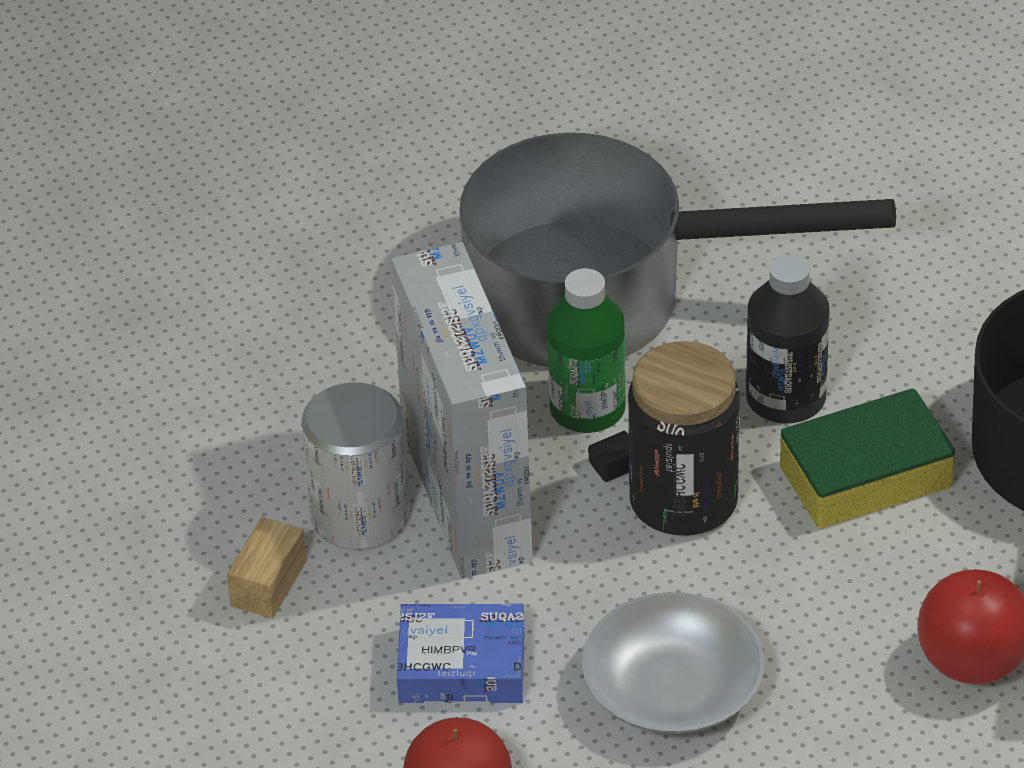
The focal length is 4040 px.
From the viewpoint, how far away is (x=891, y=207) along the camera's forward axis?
3.07 meters

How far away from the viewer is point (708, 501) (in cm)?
298.1

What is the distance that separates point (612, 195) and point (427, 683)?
51.0cm

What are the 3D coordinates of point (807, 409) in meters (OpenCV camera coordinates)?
(0.225, 0.019, 3.082)

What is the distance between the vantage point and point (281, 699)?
291.1 centimetres

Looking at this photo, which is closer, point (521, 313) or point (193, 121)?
point (521, 313)

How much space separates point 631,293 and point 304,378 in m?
0.26

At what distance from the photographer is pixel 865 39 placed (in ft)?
11.14

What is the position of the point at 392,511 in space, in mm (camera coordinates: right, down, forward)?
(-88, 94, 2991)

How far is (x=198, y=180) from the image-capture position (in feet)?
10.82

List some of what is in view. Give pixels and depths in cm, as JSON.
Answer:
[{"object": "bowl", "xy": [673, 662], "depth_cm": 291.9}, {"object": "plug", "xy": [610, 456], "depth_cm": 303.9}]

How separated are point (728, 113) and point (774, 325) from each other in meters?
0.36

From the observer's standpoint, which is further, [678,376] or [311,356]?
[311,356]

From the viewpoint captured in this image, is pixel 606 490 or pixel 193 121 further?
pixel 193 121

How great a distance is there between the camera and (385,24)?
11.246 feet

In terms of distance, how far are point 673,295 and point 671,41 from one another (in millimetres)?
323

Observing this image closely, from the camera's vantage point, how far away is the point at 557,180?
321.4 cm

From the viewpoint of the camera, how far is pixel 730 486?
2.99m
